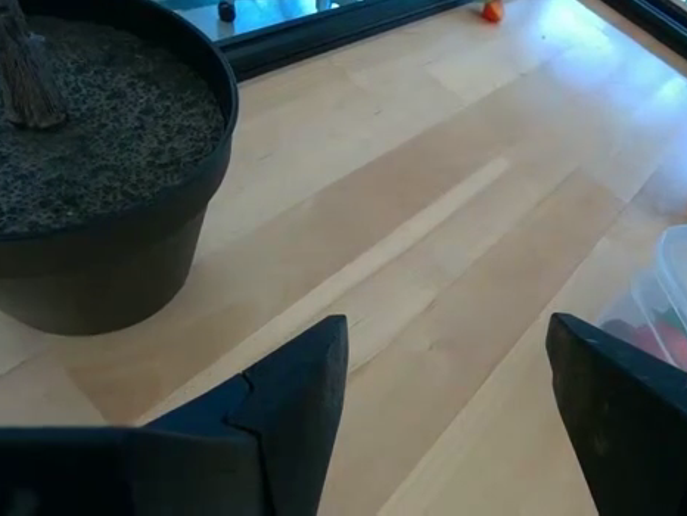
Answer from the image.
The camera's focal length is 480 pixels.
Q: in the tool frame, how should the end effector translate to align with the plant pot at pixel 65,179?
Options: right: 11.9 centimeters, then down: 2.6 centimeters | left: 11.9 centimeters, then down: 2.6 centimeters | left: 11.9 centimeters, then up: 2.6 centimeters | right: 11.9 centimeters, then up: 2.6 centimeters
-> left: 11.9 centimeters, then up: 2.6 centimeters
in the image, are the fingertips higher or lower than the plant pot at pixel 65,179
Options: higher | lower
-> lower
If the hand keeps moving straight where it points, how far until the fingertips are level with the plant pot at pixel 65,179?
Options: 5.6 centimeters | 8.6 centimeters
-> 5.6 centimeters
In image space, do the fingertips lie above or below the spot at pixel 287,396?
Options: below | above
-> above
